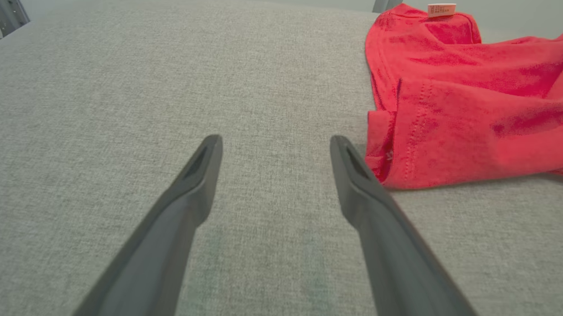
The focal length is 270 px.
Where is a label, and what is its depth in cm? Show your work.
Pixel: (441, 9)
Edges: (427, 11), (454, 9)
Apparent size = sqrt((454 - 427)^2 + (11 - 9)^2) = 27 px
Physical size ≈ 2.6 cm
Depth = focal length * physical size / apparent size = 270 * 2.6 / 27 = 26.0 cm
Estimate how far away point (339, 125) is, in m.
0.19
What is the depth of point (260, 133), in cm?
18.1
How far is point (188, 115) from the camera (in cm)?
18.9
